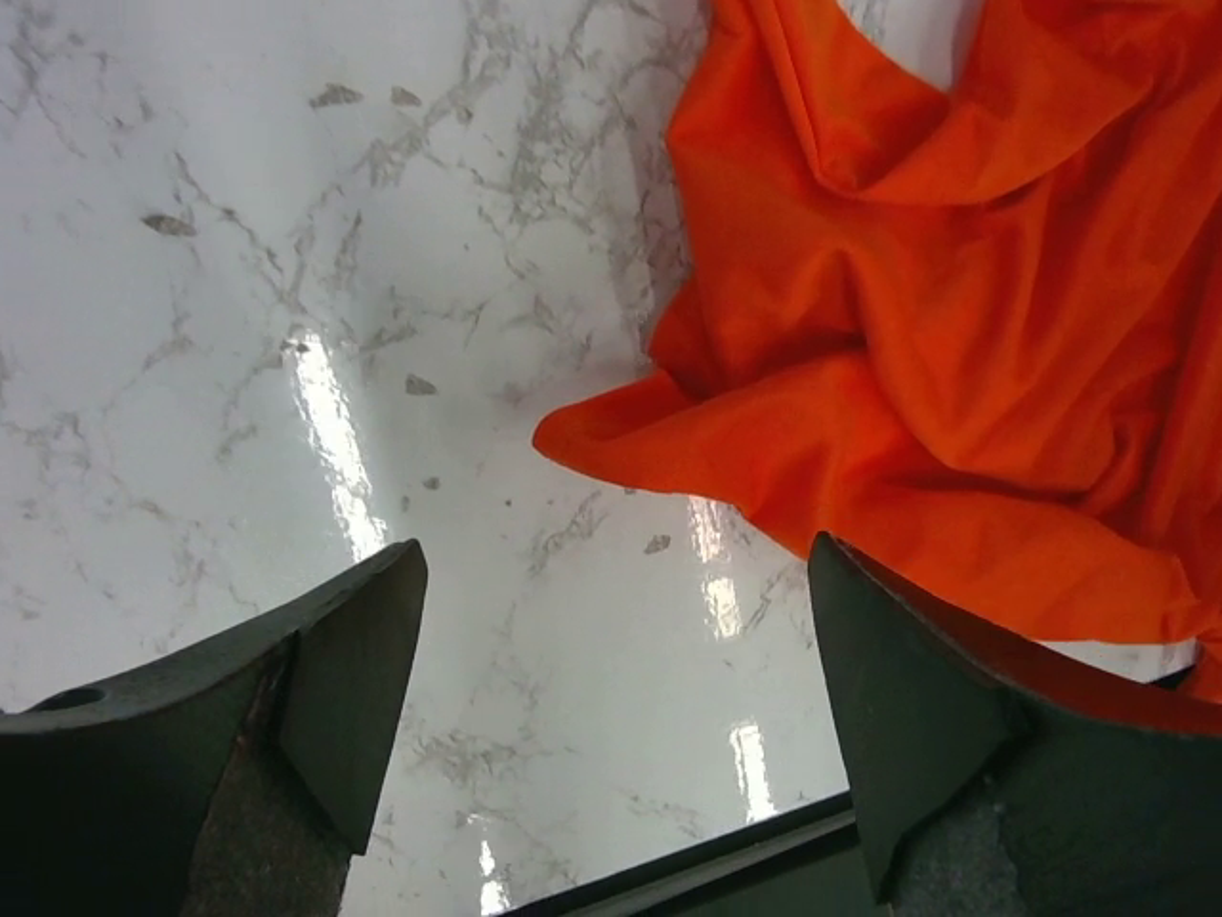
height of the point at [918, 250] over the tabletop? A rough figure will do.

approximately 2 cm

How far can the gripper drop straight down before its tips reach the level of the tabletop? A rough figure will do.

approximately 12 cm

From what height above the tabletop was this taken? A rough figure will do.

approximately 26 cm

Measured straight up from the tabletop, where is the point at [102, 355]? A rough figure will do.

approximately 0 cm

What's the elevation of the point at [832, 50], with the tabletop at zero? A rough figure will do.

approximately 2 cm

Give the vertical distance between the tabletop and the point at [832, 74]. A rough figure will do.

approximately 2 cm

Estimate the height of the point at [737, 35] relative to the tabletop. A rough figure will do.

approximately 3 cm

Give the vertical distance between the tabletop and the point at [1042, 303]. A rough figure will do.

approximately 3 cm

